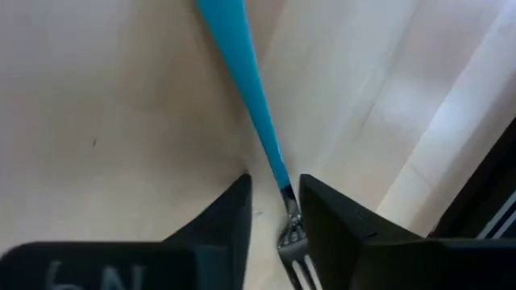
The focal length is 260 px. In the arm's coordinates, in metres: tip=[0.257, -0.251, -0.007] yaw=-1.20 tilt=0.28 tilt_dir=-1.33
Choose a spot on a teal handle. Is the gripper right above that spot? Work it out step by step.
Teal handle: at (222, 12)
Going straight down, the gripper lands at: (281, 187)
Offset right in the image ≈ -0.023 m
Offset up in the image ≈ 0.065 m
Image right, in the arm's axes = (cos(yaw), sin(yaw)) = (cos(-1.20), sin(-1.20)) = (0.362, -0.932)
Image up, in the arm's axes = (-sin(yaw), cos(yaw)) = (0.932, 0.362)
Move = offset right × image right + offset up × image up = -0.023 × (0.362, -0.932) + 0.065 × (0.932, 0.362) = (0.052, 0.045) m
Target = tip + move = (0.257, -0.251) + (0.052, 0.045) = (0.309, -0.206) m
Distance to move = √(0.052² + 0.045²) = 0.069 m
Lined up (within 0.02 m)? 0.069 ≥ 0.02, so no
